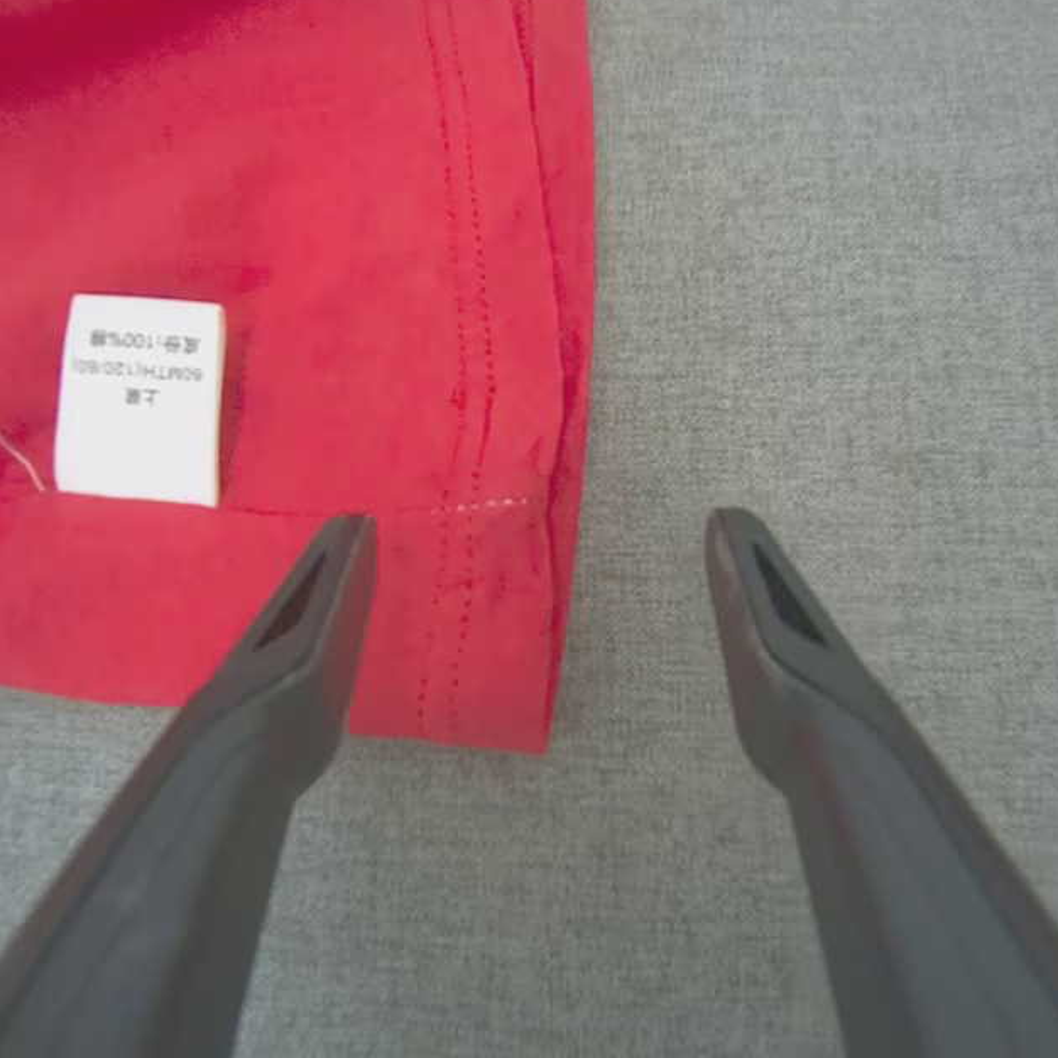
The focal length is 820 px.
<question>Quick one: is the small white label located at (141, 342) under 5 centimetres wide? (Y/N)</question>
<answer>Y</answer>
